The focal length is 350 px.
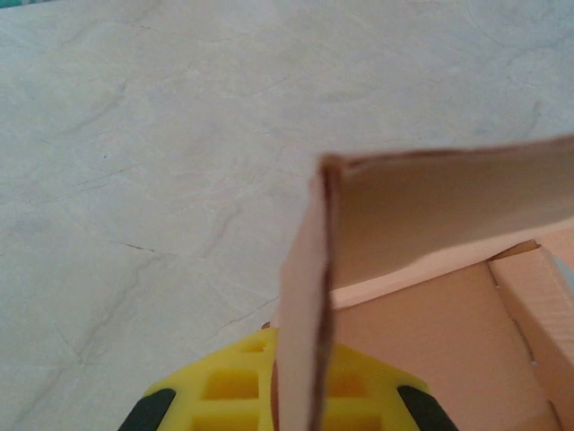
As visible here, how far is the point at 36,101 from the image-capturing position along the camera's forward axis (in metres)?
0.260

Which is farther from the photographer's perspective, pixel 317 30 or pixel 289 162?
pixel 317 30

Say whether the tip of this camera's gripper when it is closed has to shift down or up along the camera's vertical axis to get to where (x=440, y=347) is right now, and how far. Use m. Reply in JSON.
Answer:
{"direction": "down", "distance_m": 0.039}

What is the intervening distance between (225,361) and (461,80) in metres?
0.330

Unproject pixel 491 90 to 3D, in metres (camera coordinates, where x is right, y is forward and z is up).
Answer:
(0.186, 0.309, 0.112)

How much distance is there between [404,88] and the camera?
0.983ft

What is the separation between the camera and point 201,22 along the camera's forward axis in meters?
0.314

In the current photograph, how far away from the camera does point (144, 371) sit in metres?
0.188

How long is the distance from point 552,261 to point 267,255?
15.6 centimetres

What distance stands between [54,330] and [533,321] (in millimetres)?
266

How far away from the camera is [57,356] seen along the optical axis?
7.38 inches

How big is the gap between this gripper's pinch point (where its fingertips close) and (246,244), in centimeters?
13.5

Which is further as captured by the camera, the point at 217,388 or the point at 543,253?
the point at 543,253

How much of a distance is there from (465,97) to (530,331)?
199mm

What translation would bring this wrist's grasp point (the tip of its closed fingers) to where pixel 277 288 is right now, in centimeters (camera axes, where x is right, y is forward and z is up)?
(-0.3, 12.1, -0.8)

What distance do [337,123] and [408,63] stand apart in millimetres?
103

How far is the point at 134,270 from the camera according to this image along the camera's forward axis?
0.211 meters

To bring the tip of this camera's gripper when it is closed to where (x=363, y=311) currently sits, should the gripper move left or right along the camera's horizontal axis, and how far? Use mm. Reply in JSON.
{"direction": "right", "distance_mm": 46}

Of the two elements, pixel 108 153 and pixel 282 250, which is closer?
pixel 282 250

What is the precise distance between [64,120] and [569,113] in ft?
1.354

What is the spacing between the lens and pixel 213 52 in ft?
0.980

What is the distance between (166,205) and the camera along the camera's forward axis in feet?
0.762

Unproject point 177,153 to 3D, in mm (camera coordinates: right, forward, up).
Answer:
(-75, 251, 45)

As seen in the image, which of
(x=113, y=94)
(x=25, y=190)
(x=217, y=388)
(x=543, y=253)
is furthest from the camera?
(x=113, y=94)

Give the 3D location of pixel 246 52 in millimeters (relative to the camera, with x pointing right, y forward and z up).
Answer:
(-31, 302, 141)

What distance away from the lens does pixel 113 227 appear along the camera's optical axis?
22.2cm

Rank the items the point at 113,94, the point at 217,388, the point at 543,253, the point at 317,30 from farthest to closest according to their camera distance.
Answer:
1. the point at 317,30
2. the point at 113,94
3. the point at 543,253
4. the point at 217,388
